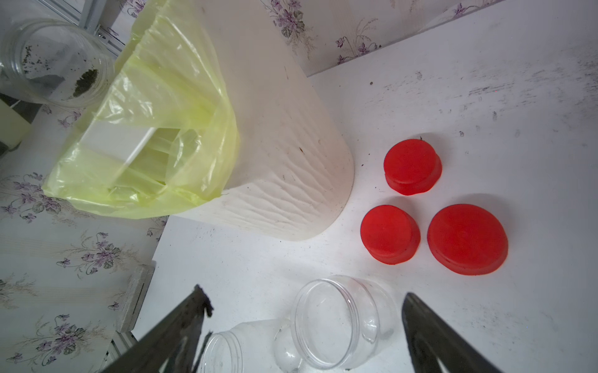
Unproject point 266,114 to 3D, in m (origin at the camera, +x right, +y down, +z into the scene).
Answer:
(-0.030, -0.057, 0.182)

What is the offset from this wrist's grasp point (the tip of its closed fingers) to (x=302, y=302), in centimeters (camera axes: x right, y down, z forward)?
(0.0, 5.1, 9.9)

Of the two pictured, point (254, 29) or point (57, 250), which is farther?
point (57, 250)

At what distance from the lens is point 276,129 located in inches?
7.72

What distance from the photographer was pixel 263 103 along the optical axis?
17.8 cm

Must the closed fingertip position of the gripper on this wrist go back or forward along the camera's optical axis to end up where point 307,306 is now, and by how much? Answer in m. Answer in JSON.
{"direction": "forward", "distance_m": 0.096}

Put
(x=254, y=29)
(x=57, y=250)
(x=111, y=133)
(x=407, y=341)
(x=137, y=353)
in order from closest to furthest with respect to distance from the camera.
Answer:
1. (x=137, y=353)
2. (x=407, y=341)
3. (x=111, y=133)
4. (x=254, y=29)
5. (x=57, y=250)

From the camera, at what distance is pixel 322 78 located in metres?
0.51

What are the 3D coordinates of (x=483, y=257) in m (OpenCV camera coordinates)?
(0.179, 0.066, 0.206)

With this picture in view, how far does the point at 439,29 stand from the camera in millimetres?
365

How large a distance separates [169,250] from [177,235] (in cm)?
4.7

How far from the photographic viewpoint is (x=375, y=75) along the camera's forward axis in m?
0.41

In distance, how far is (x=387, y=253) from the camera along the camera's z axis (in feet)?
0.84

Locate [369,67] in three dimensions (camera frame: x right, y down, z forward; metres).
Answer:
(0.139, -0.225, 0.429)

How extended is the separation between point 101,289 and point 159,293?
0.21 m

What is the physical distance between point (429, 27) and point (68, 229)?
3.246 feet

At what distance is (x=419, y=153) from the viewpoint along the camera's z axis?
27.7cm

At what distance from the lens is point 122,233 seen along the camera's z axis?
66.6cm

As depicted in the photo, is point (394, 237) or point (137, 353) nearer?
point (137, 353)

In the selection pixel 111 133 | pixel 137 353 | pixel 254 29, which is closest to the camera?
pixel 137 353

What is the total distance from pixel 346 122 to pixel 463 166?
208mm

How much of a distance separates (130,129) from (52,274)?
0.75 metres

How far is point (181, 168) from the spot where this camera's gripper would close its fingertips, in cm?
11.4

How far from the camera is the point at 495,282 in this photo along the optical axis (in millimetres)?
216

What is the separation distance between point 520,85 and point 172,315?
16.15 inches

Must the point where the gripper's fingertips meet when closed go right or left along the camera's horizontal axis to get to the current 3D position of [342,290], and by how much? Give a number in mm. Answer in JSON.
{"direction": "right", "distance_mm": 35}

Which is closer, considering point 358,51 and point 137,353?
point 137,353
